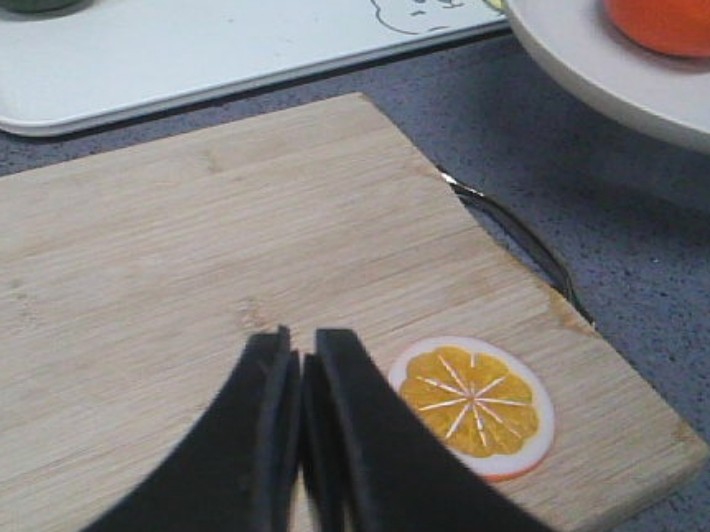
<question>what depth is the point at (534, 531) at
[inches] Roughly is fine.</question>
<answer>3 inches</answer>
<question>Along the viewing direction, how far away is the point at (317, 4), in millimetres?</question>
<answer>516 millimetres</answer>
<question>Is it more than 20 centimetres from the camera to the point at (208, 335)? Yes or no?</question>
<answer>yes</answer>
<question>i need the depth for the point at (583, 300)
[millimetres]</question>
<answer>358 millimetres</answer>
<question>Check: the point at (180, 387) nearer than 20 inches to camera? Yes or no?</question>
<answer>yes</answer>
